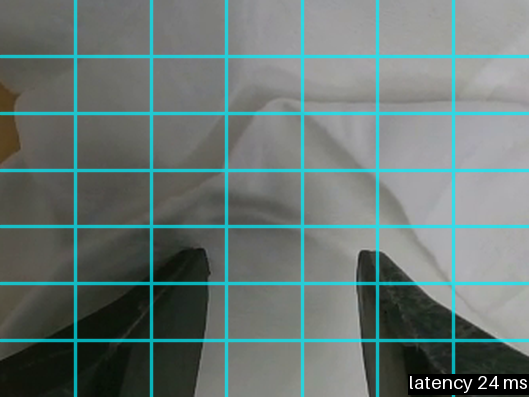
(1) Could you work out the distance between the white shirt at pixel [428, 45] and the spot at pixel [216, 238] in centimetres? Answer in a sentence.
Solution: The segment joining the white shirt at pixel [428, 45] and the spot at pixel [216, 238] has a length of 6.8 centimeters.
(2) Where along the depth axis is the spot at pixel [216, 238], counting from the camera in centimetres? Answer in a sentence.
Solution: From the lens, the spot at pixel [216, 238] is about 14.3 centimeters away.
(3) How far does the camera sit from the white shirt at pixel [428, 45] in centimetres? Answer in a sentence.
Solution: The distance from the camera to the white shirt at pixel [428, 45] is 14.5 centimeters.
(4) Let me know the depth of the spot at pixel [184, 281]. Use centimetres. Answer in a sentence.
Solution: The z-distance from the camera to the spot at pixel [184, 281] is 12.8 centimeters.
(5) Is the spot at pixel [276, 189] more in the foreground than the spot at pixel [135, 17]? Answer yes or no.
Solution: no
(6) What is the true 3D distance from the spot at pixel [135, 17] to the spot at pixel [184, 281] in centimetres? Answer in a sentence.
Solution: The distance of the spot at pixel [135, 17] from the spot at pixel [184, 281] is about 5.2 centimeters.
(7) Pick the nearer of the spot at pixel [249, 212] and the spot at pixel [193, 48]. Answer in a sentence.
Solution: Between the spot at pixel [249, 212] and the spot at pixel [193, 48], the lens is nearest to the spot at pixel [193, 48].
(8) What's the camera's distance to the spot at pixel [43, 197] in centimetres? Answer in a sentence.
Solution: The spot at pixel [43, 197] lies at roughly 12.6 centimeters from the camera.
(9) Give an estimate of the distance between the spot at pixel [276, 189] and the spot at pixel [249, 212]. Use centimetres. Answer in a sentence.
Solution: As the crow flies, the spot at pixel [276, 189] to the spot at pixel [249, 212] is 0.8 centimeters.
